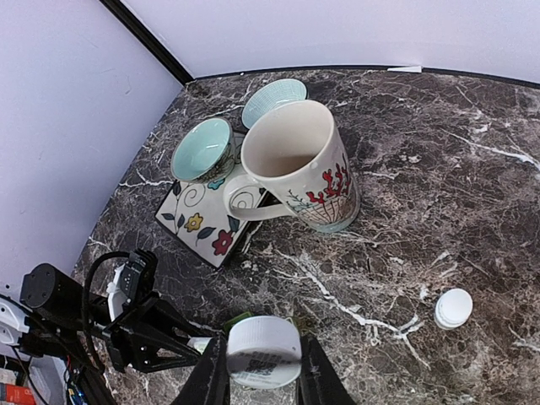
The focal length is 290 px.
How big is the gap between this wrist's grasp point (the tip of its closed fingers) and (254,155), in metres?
0.211

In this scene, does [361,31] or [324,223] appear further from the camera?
[361,31]

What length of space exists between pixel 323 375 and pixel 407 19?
18.45 inches

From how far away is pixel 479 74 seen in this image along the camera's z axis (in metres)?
0.324

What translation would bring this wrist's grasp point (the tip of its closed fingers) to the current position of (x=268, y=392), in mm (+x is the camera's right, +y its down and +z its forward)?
(7, 163, 186)

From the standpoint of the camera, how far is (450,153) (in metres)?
0.302

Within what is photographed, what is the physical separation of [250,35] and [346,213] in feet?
1.471

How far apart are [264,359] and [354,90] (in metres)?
0.445

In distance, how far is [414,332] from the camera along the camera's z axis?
240 millimetres

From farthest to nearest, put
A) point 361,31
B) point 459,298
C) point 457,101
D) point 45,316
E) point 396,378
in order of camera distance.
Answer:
point 361,31
point 457,101
point 45,316
point 396,378
point 459,298

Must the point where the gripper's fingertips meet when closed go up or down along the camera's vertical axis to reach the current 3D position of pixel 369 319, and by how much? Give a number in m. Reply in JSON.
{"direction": "down", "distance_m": 0.069}

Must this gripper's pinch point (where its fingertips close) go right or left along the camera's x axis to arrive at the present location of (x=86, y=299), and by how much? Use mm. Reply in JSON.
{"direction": "left", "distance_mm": 202}

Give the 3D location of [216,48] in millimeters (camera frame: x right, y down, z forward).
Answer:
(-111, -376, 631)

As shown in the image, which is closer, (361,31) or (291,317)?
(291,317)

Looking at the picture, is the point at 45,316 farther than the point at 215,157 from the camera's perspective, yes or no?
No

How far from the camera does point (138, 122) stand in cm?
74.4

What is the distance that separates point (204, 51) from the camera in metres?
0.665

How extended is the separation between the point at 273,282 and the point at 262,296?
23mm

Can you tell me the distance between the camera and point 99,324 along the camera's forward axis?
11.42 inches

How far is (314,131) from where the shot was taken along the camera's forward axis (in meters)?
0.284

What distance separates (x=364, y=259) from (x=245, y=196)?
0.647ft

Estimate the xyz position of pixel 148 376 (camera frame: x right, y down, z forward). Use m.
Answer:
(-0.176, 0.267, 0.367)

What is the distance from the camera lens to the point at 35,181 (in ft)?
1.836

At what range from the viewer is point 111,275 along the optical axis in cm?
52.9

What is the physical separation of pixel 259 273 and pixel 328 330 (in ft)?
0.387

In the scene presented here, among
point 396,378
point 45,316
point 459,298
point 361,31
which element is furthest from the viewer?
point 361,31

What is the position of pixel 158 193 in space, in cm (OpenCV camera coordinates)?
(-21.4, -1.9, 57.0)
